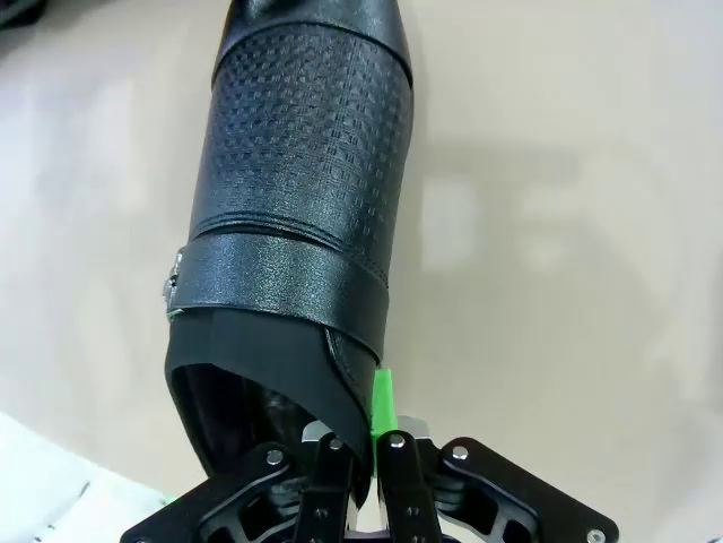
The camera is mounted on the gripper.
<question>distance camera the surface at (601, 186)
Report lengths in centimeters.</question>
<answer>17.5 centimeters</answer>
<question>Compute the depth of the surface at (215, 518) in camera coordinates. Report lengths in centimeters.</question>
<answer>7.8 centimeters</answer>
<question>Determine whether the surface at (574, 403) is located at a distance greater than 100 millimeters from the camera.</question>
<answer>yep</answer>
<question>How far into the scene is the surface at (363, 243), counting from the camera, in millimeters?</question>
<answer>114 millimeters</answer>
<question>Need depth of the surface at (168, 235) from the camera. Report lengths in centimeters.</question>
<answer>23.1 centimeters</answer>
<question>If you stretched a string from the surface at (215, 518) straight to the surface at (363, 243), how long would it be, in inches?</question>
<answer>3.2 inches</answer>
